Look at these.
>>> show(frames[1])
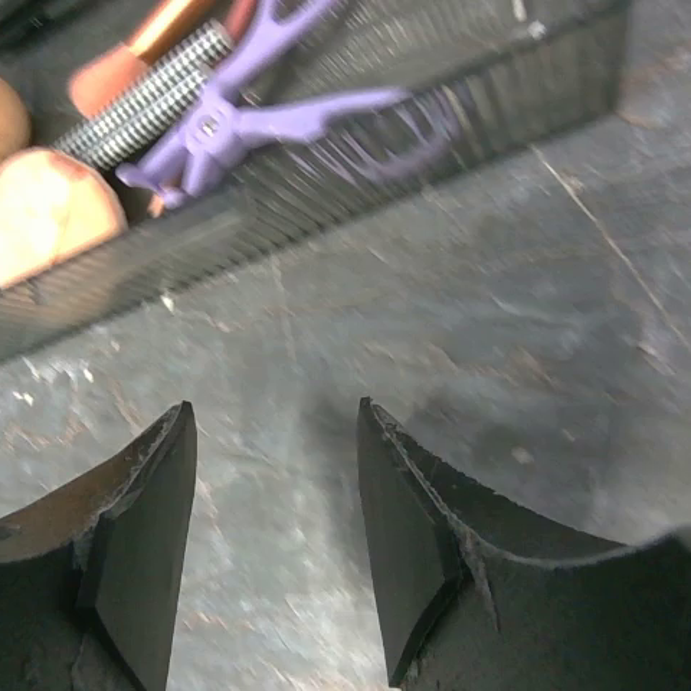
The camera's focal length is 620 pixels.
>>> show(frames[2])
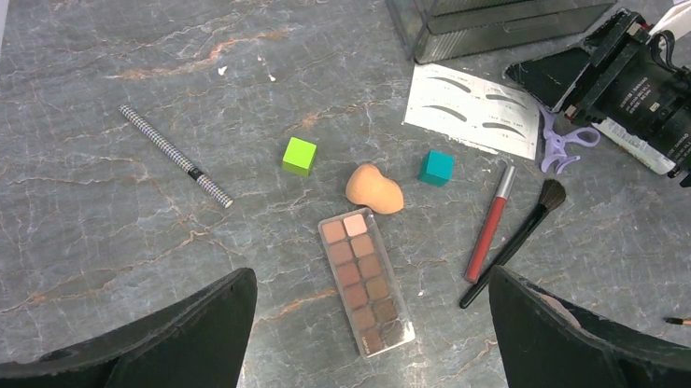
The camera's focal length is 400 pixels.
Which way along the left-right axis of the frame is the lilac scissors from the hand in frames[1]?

left

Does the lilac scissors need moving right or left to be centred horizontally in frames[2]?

left

